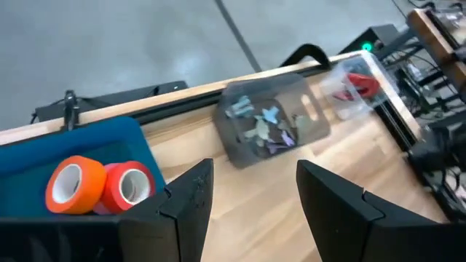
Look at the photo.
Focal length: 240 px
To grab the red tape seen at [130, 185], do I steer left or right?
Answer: left
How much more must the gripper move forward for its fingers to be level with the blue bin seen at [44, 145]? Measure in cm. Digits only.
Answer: 14.8
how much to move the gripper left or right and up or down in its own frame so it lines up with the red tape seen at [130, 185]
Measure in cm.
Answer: 13.8 left, 10.3 down
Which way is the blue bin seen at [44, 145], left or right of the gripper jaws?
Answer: left
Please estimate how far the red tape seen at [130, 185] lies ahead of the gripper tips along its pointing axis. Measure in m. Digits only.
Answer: 0.152
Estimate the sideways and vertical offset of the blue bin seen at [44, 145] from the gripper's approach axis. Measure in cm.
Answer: 22.8 left, 4.9 down
